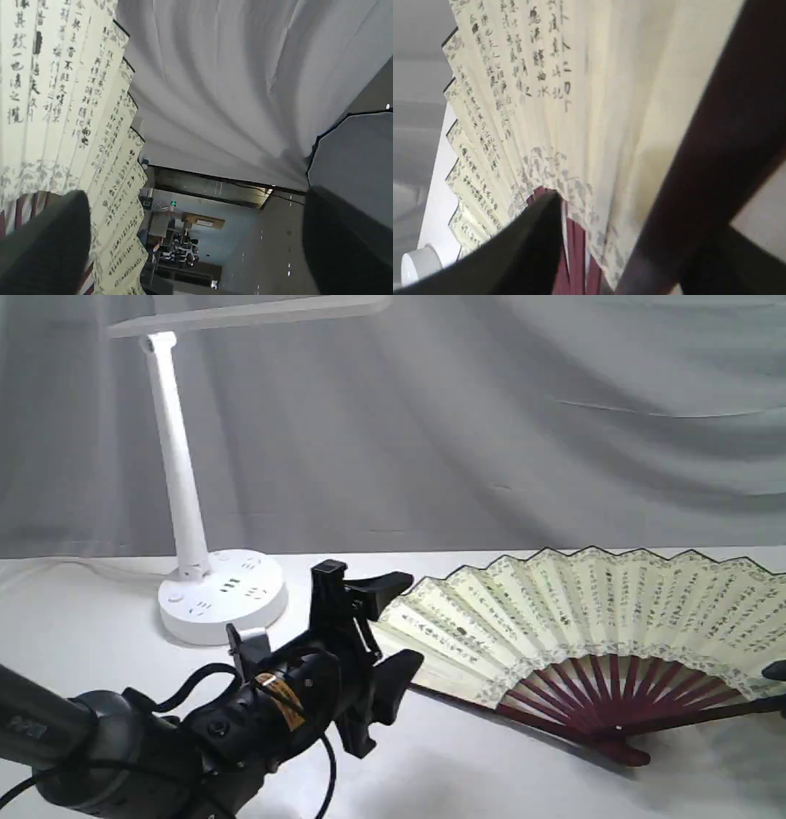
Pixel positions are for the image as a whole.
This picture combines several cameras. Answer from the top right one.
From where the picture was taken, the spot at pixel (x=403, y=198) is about 162 cm away.
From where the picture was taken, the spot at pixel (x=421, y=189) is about 163 cm away.
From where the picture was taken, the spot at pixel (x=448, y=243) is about 53 cm away.
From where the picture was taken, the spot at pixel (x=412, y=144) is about 142 cm away.
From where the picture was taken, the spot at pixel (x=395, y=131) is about 132 cm away.
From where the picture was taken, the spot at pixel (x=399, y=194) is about 159 cm away.
